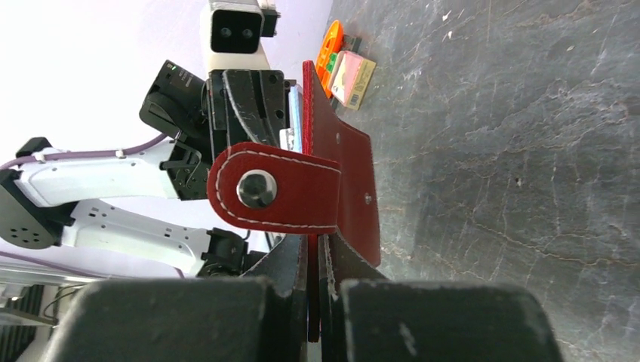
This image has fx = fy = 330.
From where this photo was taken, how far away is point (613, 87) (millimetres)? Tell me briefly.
Seen from the camera, point (613, 87) lies at a depth of 149 millimetres.

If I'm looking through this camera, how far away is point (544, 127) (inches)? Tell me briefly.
From the lens, point (544, 127) is about 7.0 inches away.

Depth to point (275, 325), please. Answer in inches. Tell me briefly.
Along the camera's viewing axis, point (275, 325) is 1.7 inches out.

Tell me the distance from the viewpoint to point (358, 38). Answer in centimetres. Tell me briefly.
The distance from the camera to point (358, 38) is 49.5 centimetres.

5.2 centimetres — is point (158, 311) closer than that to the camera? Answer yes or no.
Yes.

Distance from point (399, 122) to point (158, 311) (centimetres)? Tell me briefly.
The distance of point (158, 311) from point (399, 122) is about 31.9 centimetres.

